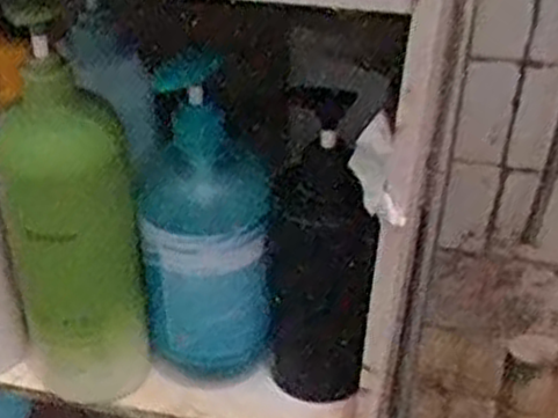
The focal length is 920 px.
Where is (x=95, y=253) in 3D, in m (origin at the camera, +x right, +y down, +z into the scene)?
(-0.115, 0.027, 0.567)

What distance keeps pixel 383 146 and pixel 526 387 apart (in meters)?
0.544

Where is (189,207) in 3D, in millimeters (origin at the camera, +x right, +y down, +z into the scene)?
(-56, -1, 569)

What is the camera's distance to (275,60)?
53.7 centimetres

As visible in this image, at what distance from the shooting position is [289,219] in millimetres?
582

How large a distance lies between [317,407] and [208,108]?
0.721 feet

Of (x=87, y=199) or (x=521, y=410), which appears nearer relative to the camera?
(x=87, y=199)

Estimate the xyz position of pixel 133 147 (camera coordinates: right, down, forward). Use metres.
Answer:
(-0.088, -0.037, 0.554)

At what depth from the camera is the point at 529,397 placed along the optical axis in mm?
948

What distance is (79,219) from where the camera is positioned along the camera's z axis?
55.6 centimetres

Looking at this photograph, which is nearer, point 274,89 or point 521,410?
point 274,89

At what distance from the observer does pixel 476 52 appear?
3.100 ft

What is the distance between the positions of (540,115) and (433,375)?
0.391 metres

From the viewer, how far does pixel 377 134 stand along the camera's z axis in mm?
477

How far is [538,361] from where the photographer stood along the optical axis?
92.6cm

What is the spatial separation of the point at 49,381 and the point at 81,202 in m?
0.149

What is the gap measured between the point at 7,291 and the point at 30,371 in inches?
2.90

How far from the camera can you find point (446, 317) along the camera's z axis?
3.665 ft

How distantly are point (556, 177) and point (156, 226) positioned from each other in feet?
1.843

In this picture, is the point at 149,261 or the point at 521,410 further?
the point at 521,410

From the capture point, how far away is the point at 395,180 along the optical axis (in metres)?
0.486
